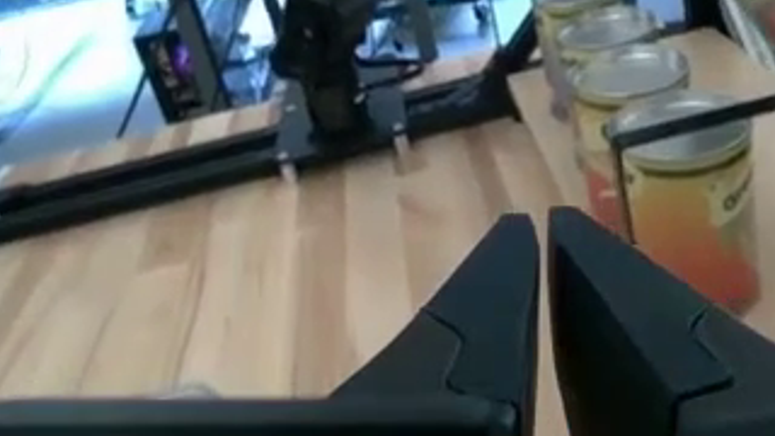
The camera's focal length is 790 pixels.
With respect to the gripper tips, the lateral displacement of the mid-table can at (640, 71) is 8.8 cm to the right.
Along where the gripper points, the separation between its tips and the mid-table can at (640, 71) is 32.2 cm.
